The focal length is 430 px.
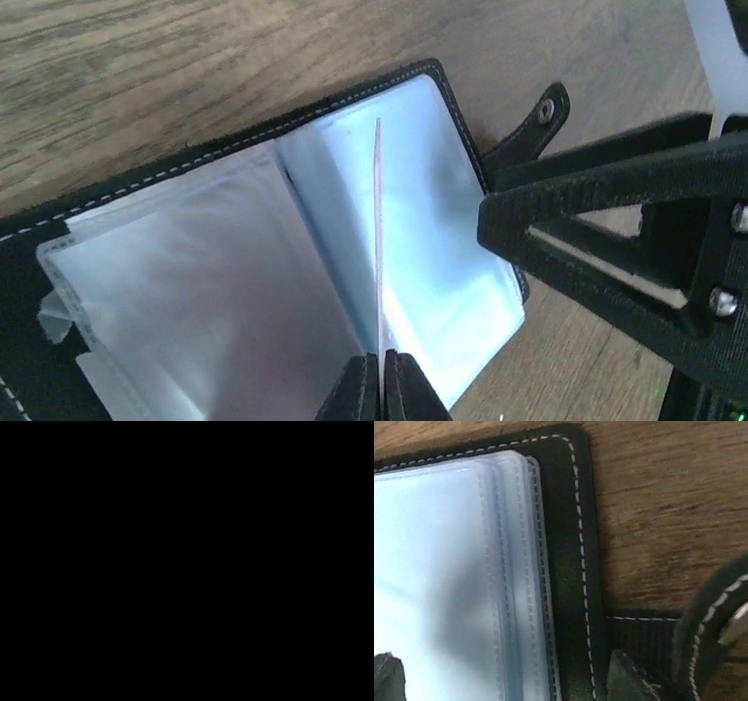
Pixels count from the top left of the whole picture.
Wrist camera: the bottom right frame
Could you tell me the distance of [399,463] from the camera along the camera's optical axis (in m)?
0.118

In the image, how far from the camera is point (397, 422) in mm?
116

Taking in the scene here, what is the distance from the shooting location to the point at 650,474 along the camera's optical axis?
0.096 m

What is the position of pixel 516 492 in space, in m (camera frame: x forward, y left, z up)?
(0.099, 0.010, 0.016)

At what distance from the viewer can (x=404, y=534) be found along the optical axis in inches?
4.11

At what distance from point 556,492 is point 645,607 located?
0.033 metres

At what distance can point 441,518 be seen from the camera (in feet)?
0.329

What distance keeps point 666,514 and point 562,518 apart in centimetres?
2.3

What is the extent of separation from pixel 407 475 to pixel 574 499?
0.042 meters

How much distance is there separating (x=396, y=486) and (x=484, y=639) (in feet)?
0.144

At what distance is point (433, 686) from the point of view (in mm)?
107

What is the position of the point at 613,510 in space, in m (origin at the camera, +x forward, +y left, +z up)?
(0.099, -0.011, 0.011)

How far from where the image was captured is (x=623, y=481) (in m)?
0.098

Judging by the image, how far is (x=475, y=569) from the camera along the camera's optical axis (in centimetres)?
9.9

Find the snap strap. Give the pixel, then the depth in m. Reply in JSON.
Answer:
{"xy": [733, 614], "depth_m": 0.091}
